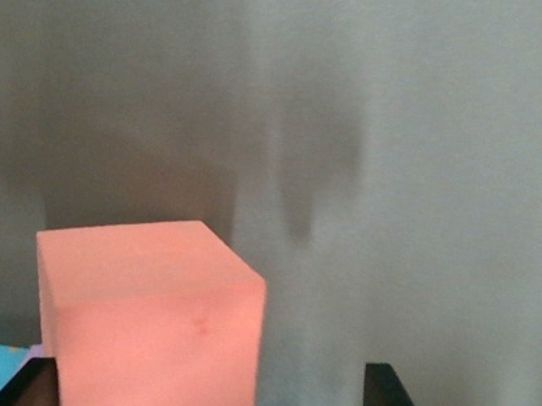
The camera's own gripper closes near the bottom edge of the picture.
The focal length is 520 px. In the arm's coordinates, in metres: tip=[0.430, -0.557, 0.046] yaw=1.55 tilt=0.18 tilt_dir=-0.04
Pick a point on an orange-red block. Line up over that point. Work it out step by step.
Orange-red block: pixel (153, 355)
Going straight down, the gripper lands at: (212, 389)
Offset right in the image ≈ -0.016 m
Offset up in the image ≈ 0.018 m
Image right, in the arm's axes = (cos(yaw), sin(yaw)) = (cos(1.55), sin(1.55)) = (0.021, 1.000)
Image up, in the arm's axes = (-sin(yaw), cos(yaw)) = (-1.000, 0.021)
Move = offset right · image right + offset up · image up = -0.016 · (0.021, 1.000) + 0.018 · (-1.000, 0.021) = (-0.018, -0.016) m
New position = tip + move = (0.430, -0.557) + (-0.018, -0.016) = (0.412, -0.573) m
Length of the move = √((-0.018)² + (-0.016)²) = 0.024 m
Lined up before moving (within 0.02 m)? 0.024 ≥ 0.02, so no
